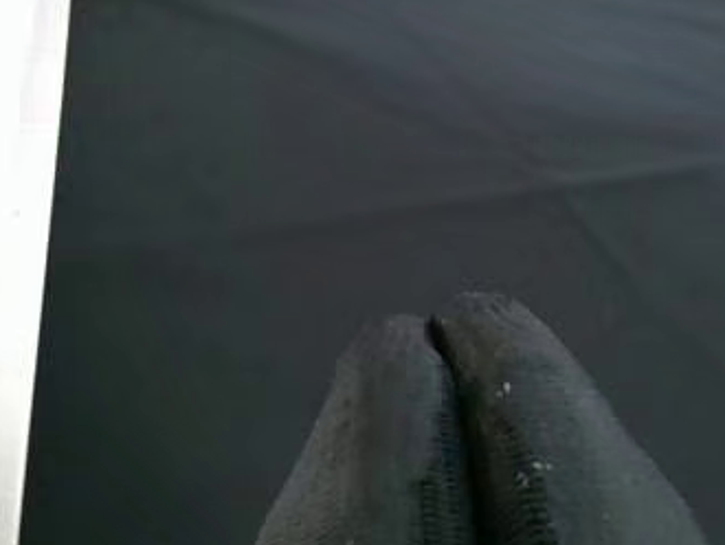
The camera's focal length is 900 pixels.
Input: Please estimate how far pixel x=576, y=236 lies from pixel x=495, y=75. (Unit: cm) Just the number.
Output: 12.7
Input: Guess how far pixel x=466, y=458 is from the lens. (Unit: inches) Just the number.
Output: 2.9
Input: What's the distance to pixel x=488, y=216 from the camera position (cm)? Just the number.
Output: 33.3
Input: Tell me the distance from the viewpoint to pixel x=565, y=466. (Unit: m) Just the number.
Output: 0.067
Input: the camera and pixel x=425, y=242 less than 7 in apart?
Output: no
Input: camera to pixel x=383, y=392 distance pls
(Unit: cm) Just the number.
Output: 7.8
